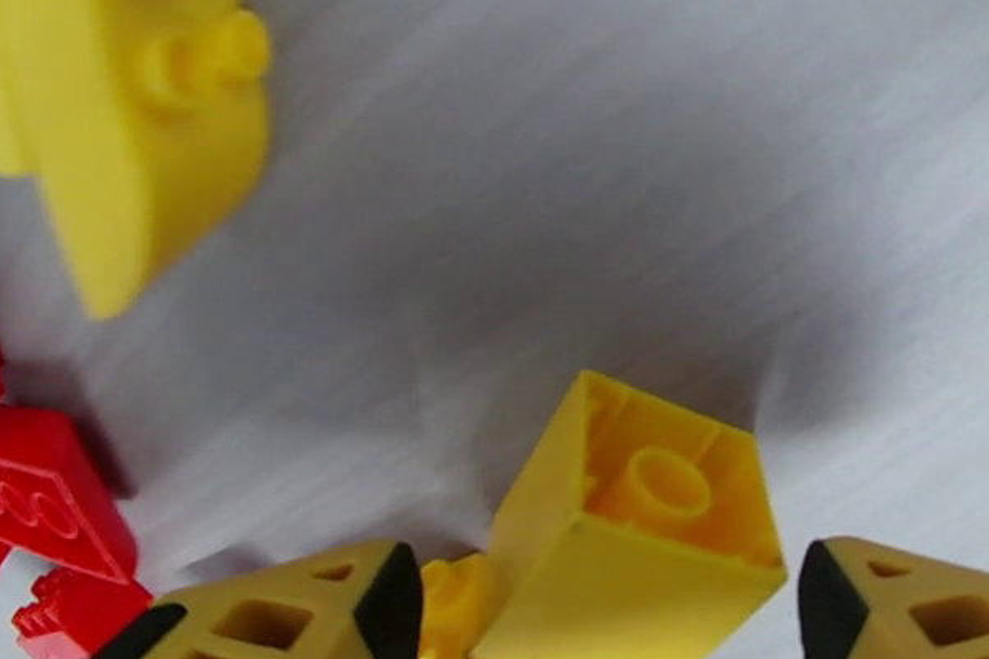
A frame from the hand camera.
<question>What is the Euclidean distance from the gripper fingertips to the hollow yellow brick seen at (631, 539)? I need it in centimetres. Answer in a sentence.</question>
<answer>Measured at the fingertips, my distance to the hollow yellow brick seen at (631, 539) is 2.2 centimetres.</answer>
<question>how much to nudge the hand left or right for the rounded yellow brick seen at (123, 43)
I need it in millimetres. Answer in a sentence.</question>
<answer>The side-to-side move that centers the gripper on the rounded yellow brick seen at (123, 43) is 49 millimetres left.</answer>
